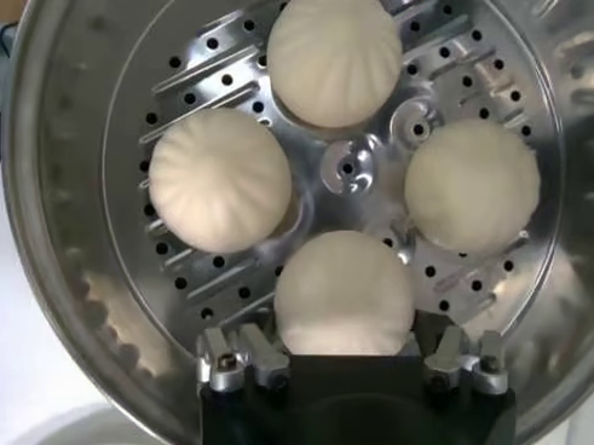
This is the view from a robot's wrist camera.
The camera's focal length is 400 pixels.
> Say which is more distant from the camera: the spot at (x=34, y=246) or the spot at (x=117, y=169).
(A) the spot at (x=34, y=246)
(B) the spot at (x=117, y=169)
(B)
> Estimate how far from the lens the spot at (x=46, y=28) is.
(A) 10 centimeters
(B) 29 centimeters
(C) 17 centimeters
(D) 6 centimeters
(C)
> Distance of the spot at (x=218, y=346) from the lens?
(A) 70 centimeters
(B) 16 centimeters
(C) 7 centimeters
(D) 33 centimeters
(B)
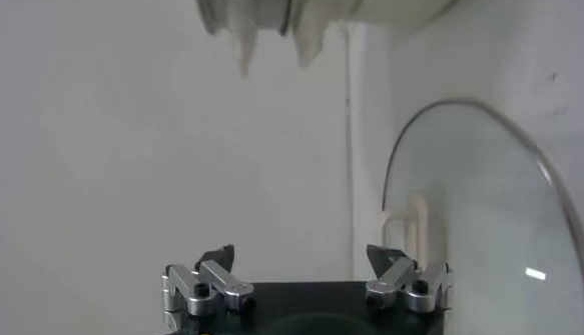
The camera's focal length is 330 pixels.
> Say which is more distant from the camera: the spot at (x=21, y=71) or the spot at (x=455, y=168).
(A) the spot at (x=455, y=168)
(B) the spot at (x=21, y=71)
(B)
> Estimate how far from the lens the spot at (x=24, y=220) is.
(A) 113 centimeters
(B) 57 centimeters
(B)
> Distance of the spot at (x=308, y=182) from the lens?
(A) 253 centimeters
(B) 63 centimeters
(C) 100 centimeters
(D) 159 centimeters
(B)
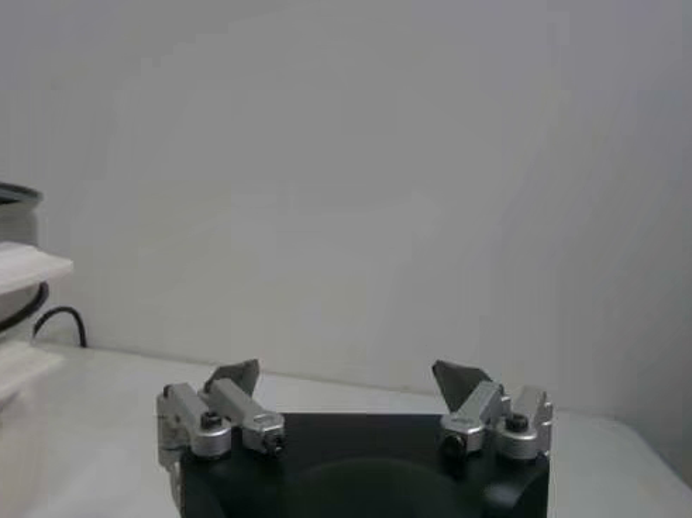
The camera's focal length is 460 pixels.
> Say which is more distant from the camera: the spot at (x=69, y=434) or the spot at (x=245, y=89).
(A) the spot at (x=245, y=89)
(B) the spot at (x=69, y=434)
(A)
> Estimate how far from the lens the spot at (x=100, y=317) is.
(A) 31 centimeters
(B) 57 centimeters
(B)
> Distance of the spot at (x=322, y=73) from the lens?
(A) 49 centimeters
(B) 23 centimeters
(A)
